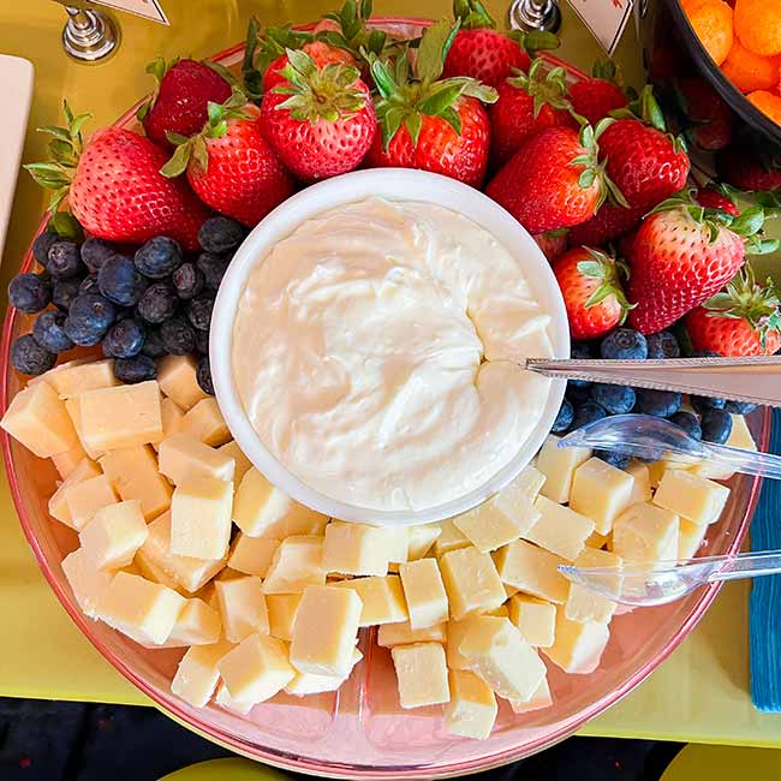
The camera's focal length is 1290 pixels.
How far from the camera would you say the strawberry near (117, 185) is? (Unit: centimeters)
47.1 centimeters

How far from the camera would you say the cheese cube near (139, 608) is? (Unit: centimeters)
45.8 centimeters

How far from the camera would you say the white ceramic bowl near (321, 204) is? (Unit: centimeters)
47.3 centimeters

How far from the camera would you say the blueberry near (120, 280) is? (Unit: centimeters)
47.0 centimeters

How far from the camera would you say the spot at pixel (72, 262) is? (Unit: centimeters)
49.1 centimeters

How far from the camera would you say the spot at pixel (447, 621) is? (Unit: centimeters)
47.9 centimeters

